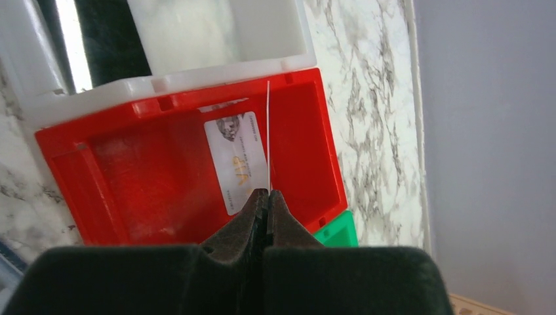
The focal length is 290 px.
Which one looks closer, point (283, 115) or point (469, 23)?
point (283, 115)

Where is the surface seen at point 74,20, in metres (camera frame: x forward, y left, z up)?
(0.183, 0.134, 0.091)

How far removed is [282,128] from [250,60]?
0.233ft

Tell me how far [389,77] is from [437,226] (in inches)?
11.55

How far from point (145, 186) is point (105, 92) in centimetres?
9.2

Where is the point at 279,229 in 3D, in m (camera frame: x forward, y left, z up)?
(0.089, 0.000, -0.022)

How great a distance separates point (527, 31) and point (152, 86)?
0.494m

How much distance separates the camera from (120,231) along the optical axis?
0.535 feet

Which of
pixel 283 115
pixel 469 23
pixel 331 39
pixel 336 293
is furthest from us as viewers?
pixel 469 23

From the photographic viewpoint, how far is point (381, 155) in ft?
1.372

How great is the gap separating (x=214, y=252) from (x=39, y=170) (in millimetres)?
171

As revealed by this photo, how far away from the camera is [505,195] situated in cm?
43.6

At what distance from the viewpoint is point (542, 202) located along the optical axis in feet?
1.323

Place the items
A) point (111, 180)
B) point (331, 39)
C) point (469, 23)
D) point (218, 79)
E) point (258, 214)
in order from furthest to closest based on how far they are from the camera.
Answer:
point (469, 23), point (331, 39), point (111, 180), point (218, 79), point (258, 214)

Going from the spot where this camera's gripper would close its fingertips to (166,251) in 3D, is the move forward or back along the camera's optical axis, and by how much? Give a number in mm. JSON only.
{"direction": "back", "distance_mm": 116}

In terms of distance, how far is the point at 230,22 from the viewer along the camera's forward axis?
0.849ft

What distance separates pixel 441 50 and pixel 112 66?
494 mm

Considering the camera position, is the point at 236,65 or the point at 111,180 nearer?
the point at 236,65

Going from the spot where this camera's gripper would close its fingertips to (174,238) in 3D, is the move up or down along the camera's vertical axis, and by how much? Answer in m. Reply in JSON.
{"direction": "down", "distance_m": 0.044}

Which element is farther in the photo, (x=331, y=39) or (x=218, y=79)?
(x=331, y=39)

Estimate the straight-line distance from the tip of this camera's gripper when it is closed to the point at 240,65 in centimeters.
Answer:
8.4

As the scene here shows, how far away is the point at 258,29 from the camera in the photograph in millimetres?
246

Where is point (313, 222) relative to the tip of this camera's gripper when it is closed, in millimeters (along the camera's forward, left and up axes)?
(66, -31, -29)

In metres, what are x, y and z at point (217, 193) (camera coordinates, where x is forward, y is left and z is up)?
(0.248, 0.054, -0.030)

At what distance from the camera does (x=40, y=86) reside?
14.6 cm

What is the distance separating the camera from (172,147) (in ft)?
0.734

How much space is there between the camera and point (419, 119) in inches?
19.86
